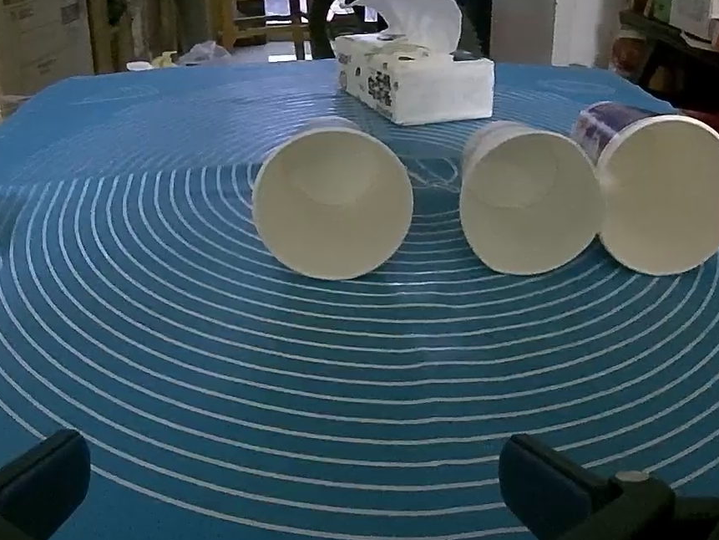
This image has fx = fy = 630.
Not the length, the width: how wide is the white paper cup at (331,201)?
That'd be about 7.0cm.
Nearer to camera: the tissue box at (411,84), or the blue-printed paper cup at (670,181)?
It's the blue-printed paper cup.
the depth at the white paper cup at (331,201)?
Maybe 27.0cm.
